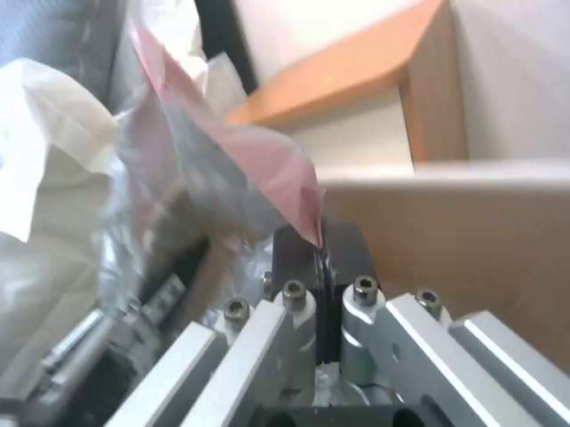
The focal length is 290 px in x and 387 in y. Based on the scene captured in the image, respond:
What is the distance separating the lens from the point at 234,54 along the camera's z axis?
77.3 cm

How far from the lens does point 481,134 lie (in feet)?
1.96

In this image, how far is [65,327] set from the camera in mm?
325

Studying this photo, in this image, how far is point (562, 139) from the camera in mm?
535

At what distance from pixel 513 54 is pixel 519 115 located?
9.2 centimetres

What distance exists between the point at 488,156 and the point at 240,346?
0.71 m

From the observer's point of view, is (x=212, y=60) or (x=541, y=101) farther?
(x=212, y=60)

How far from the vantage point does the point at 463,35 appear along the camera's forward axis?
0.54 metres

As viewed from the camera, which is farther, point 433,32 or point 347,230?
point 433,32

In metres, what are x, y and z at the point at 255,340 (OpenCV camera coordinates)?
(-0.008, 0.025, 0.074)

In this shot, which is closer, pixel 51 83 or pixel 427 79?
pixel 51 83

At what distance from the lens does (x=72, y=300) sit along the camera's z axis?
0.33m

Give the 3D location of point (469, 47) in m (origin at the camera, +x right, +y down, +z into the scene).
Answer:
(0.352, -0.238, 0.542)

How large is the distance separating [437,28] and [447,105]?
92 millimetres

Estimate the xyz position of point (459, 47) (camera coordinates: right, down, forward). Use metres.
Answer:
(0.336, -0.241, 0.549)

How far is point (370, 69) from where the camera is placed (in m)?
0.34

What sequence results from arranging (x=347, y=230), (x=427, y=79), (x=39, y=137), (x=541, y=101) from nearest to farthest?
(x=347, y=230) < (x=39, y=137) < (x=427, y=79) < (x=541, y=101)

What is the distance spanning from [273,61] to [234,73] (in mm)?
106

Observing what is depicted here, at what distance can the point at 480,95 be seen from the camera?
1.857ft

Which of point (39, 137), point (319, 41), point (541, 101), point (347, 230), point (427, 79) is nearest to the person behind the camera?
point (347, 230)

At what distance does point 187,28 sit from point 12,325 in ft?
1.82

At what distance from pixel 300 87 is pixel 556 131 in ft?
1.61

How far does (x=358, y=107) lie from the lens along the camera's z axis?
34.9 cm
